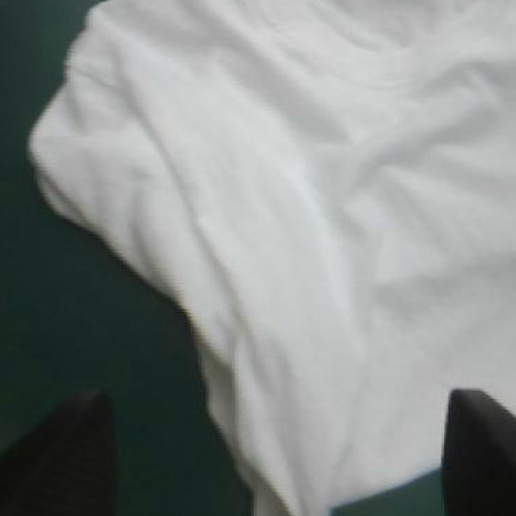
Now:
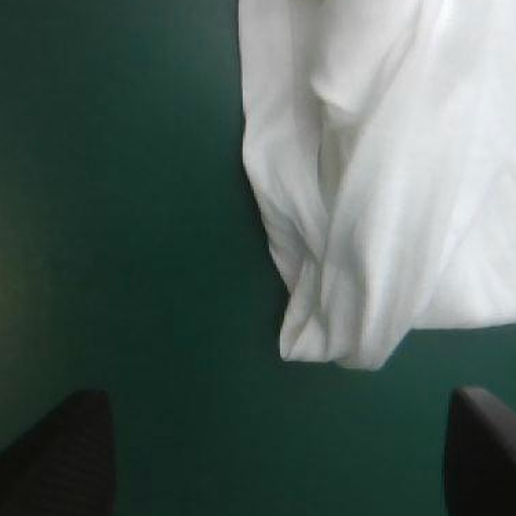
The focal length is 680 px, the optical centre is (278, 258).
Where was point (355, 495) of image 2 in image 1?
out of view
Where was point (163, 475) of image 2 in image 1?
out of view
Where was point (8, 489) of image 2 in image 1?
on the gripper
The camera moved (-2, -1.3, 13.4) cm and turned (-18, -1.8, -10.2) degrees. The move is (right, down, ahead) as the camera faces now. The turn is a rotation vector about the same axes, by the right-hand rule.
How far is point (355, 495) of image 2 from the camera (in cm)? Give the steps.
In image 1: out of view, so can't triangulate
Depth by eye ≈ 23.4 cm
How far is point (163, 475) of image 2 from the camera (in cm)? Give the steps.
In image 1: out of view, so can't triangulate
Depth by eye ≈ 22.8 cm
